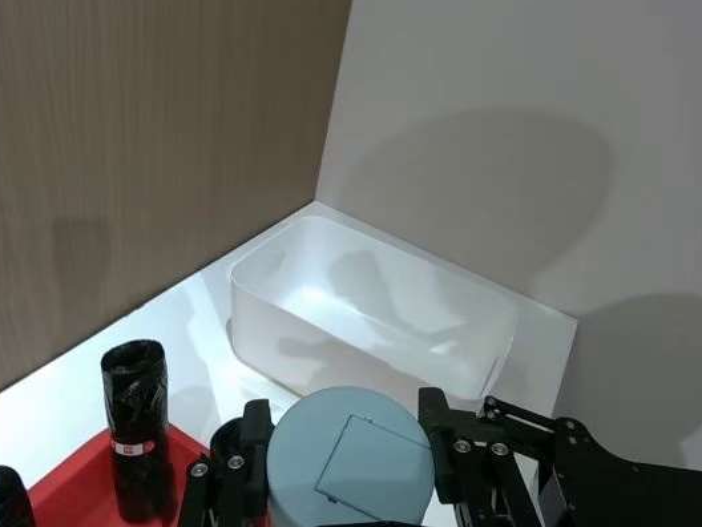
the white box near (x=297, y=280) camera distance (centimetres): 72.8
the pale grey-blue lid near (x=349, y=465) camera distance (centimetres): 16.1
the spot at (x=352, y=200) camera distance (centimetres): 93.9
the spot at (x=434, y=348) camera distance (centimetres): 70.6
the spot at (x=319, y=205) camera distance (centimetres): 97.2
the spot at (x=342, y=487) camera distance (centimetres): 15.8
